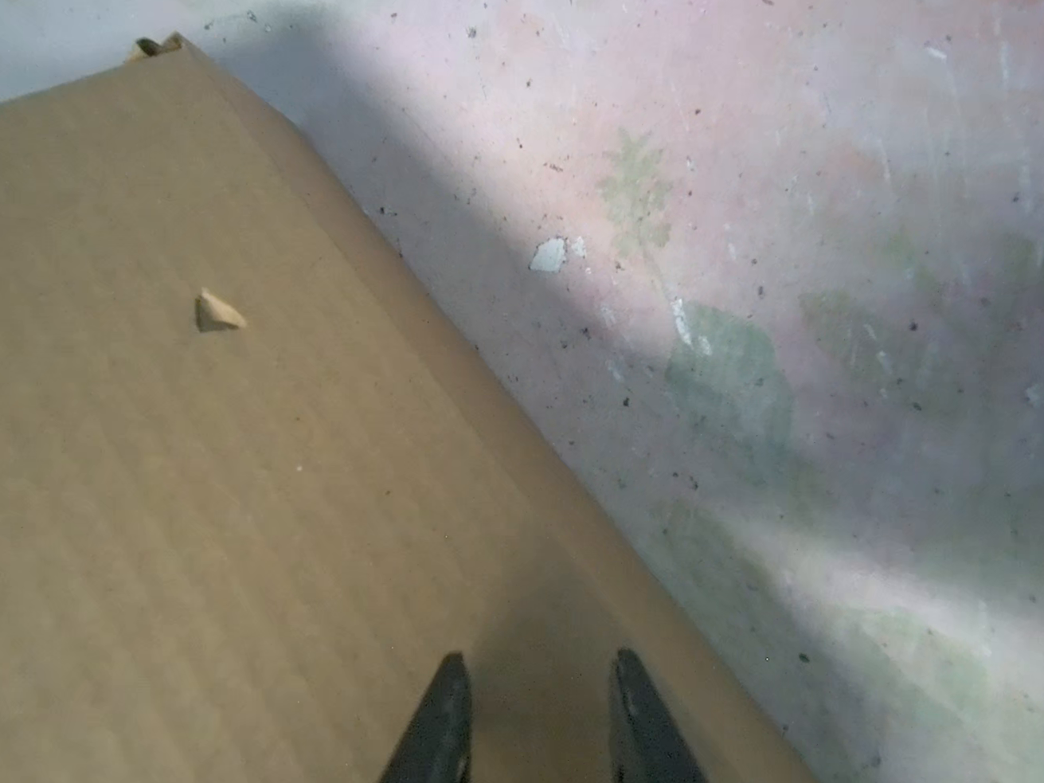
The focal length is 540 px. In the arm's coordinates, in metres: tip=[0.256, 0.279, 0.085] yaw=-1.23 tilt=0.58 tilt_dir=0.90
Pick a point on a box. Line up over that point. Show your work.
Box: pixel (134, 547)
Where the gripper would land: (537, 664)
Gap right in the image ≈ -0.073 m
Gap up in the image ≈ 0.019 m
Image right, in the arm's axes = (cos(yaw), sin(yaw)) = (cos(-1.23), sin(-1.23)) = (0.334, -0.942)
Image up, in the arm's axes = (-sin(yaw), cos(yaw)) = (0.942, 0.334)
Move = gap right × image right + gap up × image up = -0.073 × (0.334, -0.942) + 0.019 × (0.942, 0.334) = (-0.006, 0.075) m
Target = tip + move = (0.256, 0.279) + (-0.006, 0.075) = (0.250, 0.354) m
Distance to move = √((-0.006)² + 0.075²) = 0.075 m
Lined up before the move (within 0.02 m)? 0.075 ≥ 0.02, so no
